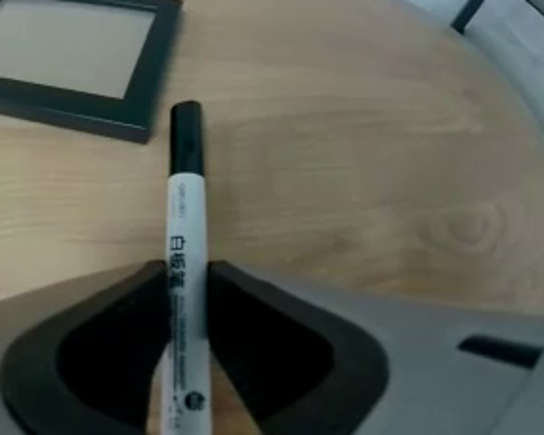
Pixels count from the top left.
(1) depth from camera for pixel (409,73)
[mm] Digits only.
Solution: 228
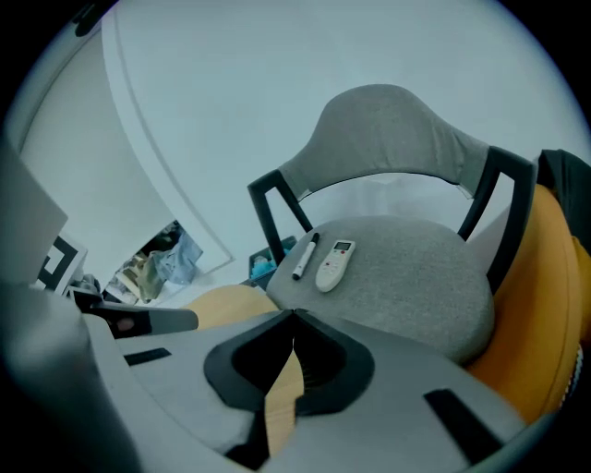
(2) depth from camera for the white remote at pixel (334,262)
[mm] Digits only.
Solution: 250
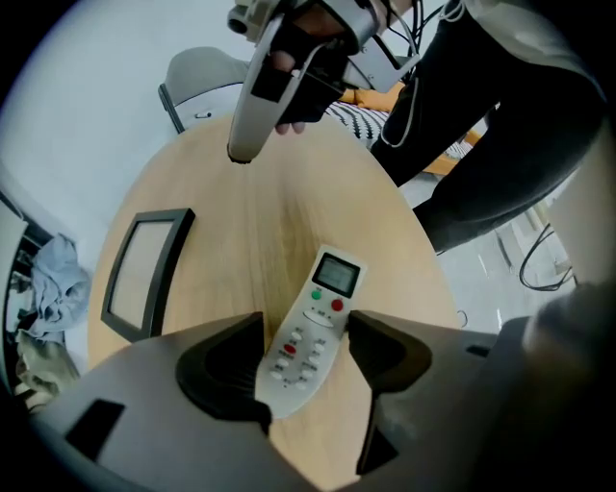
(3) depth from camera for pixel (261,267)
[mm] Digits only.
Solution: 123
